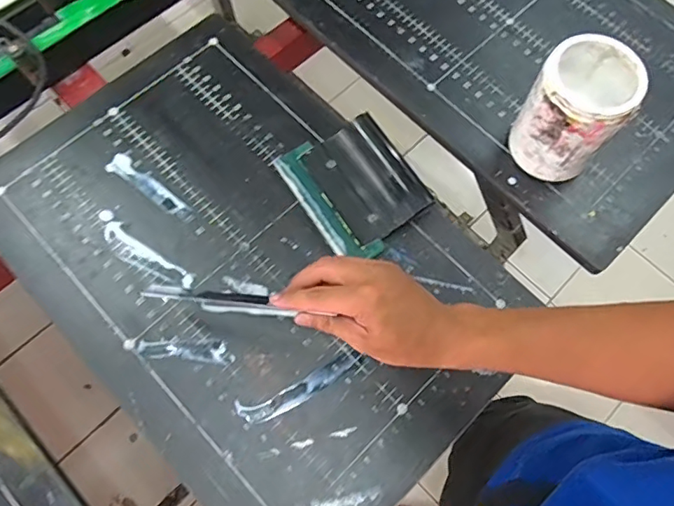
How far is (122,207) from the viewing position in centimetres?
61.7

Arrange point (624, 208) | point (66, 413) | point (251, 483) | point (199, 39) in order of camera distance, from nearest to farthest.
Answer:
point (251, 483) → point (624, 208) → point (199, 39) → point (66, 413)

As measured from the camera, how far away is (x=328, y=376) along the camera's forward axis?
54.4 centimetres

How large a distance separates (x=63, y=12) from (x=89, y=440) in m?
1.045

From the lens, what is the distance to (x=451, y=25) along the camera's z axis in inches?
27.97

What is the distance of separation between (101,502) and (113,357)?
94.4 centimetres

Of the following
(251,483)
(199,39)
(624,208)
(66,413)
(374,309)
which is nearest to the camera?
(374,309)

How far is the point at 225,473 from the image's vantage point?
51.7 cm

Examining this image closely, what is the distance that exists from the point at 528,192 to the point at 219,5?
1481mm

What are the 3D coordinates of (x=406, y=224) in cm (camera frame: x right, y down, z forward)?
(8.3, -3.3, 60.4)

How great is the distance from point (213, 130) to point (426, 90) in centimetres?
28.0

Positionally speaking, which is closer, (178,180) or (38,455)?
(38,455)

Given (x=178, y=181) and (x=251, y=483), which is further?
(x=178, y=181)

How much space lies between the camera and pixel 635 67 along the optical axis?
51.4 centimetres

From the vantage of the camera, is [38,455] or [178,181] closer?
[38,455]

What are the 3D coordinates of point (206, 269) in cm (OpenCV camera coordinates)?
(-14.7, 1.9, 59.0)

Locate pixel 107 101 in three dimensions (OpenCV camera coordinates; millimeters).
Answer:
(-294, -194, 679)

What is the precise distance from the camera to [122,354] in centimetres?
55.9

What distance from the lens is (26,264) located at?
595 millimetres

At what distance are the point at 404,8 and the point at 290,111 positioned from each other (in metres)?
0.229

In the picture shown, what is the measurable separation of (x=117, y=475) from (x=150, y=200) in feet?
3.273

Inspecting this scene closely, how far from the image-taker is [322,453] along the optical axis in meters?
0.521

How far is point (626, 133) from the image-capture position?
64.9 centimetres
